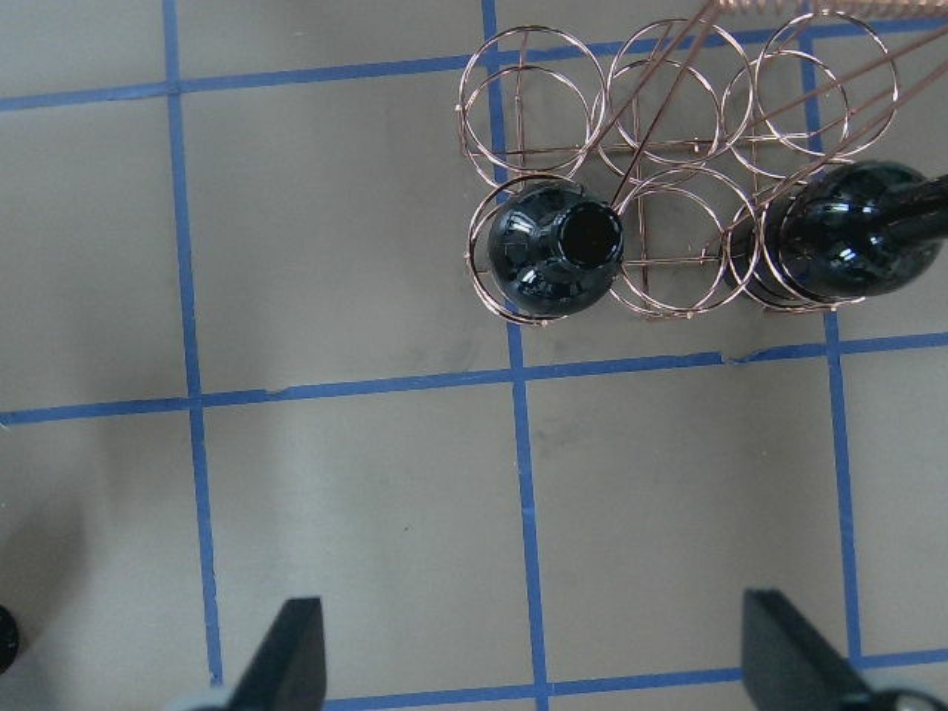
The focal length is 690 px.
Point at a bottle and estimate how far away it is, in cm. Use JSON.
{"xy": [554, 240], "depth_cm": 26.7}
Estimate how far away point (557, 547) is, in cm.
52.1
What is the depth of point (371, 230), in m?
0.52
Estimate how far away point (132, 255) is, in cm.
52.3
